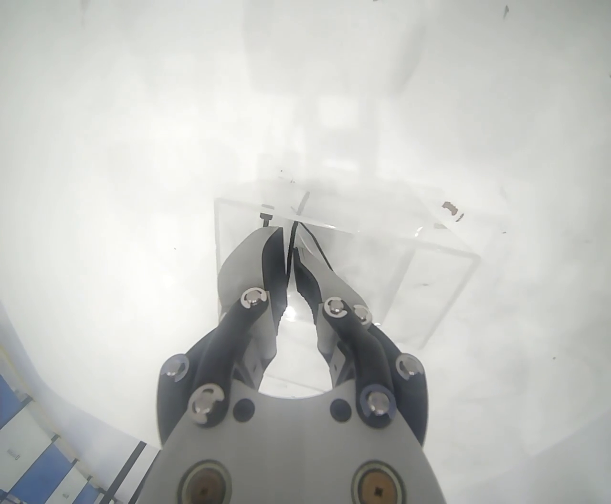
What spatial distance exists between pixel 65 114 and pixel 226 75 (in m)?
0.10

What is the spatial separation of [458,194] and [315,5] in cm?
9.4

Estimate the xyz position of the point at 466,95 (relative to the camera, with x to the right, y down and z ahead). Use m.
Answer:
(0.064, -0.059, 0.081)

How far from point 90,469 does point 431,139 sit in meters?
5.91

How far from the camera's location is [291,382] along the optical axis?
0.18 m

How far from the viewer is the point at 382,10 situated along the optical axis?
0.07m

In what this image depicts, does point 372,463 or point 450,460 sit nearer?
point 372,463

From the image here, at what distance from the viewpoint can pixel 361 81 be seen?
8.6cm

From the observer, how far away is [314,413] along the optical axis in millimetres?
58

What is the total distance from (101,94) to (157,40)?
0.04 metres

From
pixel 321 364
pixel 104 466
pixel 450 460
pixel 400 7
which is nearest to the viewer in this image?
pixel 400 7

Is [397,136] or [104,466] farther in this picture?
[104,466]

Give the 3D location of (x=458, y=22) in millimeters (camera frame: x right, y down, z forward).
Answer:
(57, -81, 72)

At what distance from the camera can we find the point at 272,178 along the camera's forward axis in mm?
111

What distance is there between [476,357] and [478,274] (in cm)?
6.1

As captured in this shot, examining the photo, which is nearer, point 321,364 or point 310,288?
point 310,288

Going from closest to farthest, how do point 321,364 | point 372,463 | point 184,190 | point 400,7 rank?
point 372,463
point 400,7
point 184,190
point 321,364

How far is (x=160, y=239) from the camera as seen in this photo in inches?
5.61

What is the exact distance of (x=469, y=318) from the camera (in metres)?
0.12

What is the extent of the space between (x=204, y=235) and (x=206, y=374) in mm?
87

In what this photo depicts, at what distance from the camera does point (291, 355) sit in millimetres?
165

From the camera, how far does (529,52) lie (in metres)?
0.07

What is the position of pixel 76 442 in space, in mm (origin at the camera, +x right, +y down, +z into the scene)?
(-3131, 2706, 2869)
